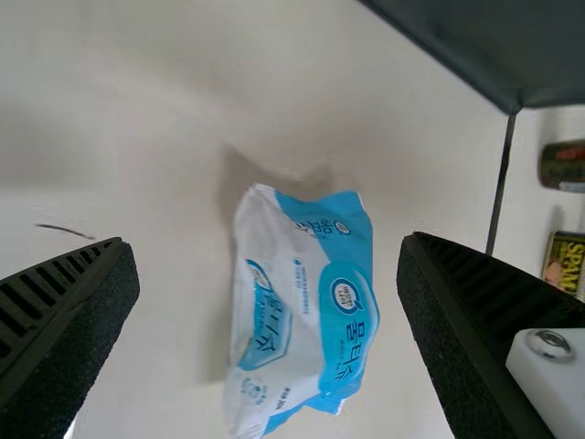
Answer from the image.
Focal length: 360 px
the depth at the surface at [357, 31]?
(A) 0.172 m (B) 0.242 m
B
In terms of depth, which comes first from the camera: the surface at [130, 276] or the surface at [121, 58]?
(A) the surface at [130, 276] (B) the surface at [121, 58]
A
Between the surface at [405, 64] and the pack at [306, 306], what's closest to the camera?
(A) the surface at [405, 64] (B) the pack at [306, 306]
B
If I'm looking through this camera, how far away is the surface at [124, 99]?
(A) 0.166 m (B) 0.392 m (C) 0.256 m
A
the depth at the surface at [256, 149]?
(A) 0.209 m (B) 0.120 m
A
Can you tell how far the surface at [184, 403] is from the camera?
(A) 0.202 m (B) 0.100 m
A
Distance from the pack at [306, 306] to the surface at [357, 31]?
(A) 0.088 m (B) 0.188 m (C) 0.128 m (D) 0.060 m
B
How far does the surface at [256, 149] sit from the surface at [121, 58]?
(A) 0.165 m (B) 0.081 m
B
